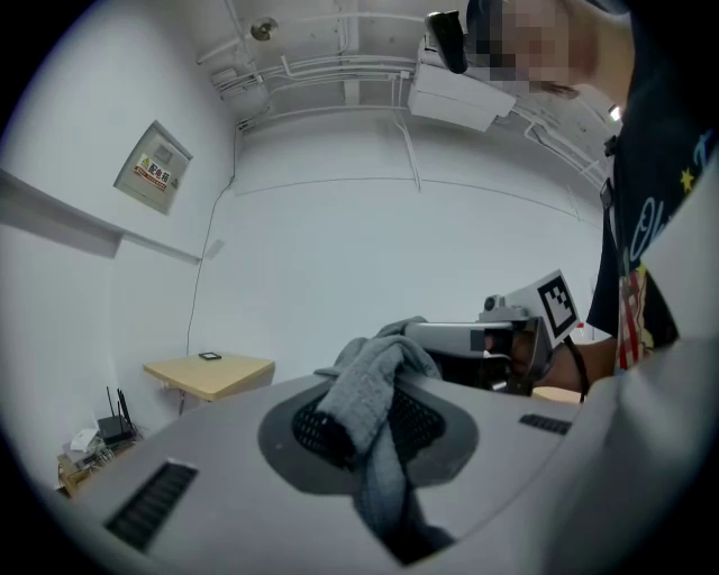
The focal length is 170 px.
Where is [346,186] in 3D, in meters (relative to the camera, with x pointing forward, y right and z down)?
(1.235, -0.104, -0.810)

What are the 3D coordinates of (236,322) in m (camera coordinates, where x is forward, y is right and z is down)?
(1.106, -0.931, 0.264)

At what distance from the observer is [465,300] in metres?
1.118

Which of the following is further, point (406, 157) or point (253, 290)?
point (406, 157)

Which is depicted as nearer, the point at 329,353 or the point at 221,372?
the point at 221,372

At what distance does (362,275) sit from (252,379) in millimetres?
927

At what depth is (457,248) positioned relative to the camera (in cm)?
116.6

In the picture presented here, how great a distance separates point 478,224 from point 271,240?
1667mm

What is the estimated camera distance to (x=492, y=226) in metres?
1.191

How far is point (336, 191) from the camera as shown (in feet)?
4.036

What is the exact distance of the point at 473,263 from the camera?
3.778 feet

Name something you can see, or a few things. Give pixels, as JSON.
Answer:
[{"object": "clothing", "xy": [376, 394]}]

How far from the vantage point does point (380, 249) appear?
1.166 meters

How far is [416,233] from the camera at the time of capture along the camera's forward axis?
1.181 meters

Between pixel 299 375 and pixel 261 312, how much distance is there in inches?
20.59

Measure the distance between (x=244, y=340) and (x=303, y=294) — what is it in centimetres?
58.9

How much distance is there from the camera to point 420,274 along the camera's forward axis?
1.143m

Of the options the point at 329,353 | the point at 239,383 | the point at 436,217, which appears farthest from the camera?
the point at 436,217
